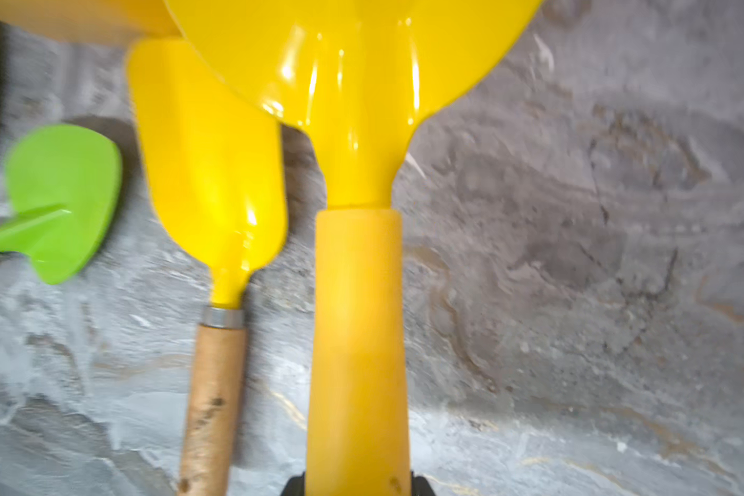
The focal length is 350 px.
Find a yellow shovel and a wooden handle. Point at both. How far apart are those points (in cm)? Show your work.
Yellow shovel: pixel (210, 144), depth ≈ 15.7 cm
Wooden handle: pixel (220, 345), depth ≈ 15.6 cm
Gap in the image plane ≈ 8.4 cm
Depth gap = 15.7 - 15.6 = 0.1 cm
Distance = sqrt(gap in the image plane^2 + depth gap^2) = sqrt(8.4^2 + 0.1^2) = 8.4 cm
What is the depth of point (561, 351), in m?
0.133
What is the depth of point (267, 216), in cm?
15.2
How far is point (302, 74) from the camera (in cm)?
7.5
